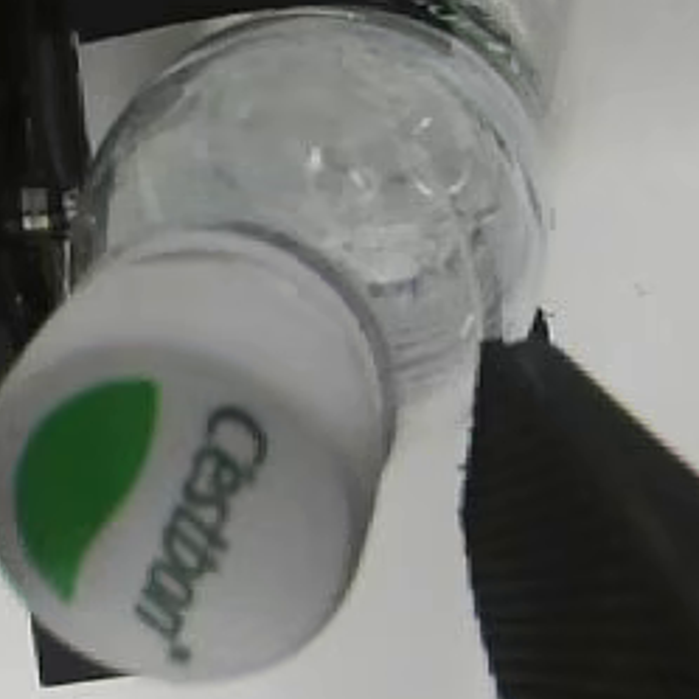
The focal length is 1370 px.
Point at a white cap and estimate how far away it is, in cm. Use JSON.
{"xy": [186, 439], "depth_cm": 10.6}
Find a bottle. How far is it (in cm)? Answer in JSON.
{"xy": [335, 206], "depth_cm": 15.9}
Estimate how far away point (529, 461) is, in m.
0.101
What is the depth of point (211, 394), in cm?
10.6
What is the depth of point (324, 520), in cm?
10.6
